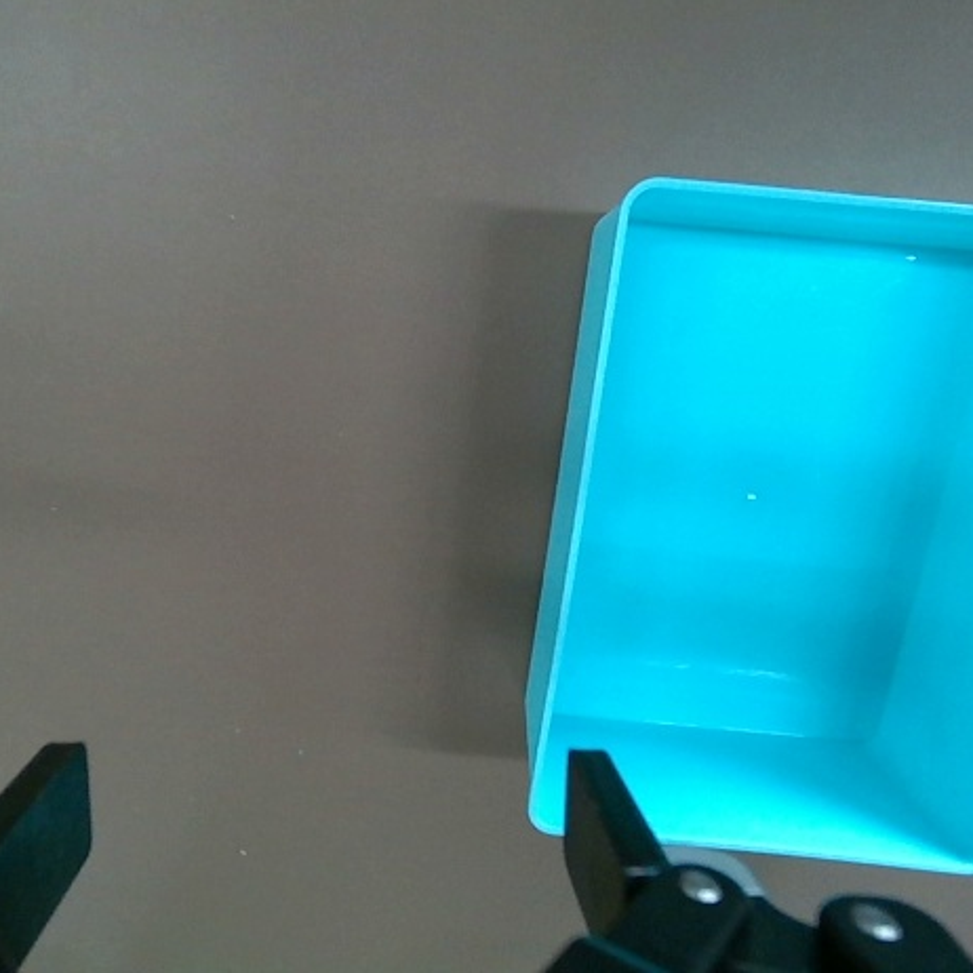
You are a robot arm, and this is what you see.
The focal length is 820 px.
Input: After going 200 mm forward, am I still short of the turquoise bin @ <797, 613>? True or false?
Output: True
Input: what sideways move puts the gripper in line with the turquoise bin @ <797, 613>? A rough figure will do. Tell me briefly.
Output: Should be 257 mm right.
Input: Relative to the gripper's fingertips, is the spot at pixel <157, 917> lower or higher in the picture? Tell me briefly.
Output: In the picture, the spot at pixel <157, 917> appears lower than the gripper's fingertips.
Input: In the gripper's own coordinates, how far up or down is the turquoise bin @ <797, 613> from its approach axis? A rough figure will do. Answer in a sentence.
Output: You'd move 62 mm down.
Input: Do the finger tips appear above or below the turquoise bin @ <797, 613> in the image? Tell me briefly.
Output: In the image, the finger tips are below the turquoise bin @ <797, 613>.
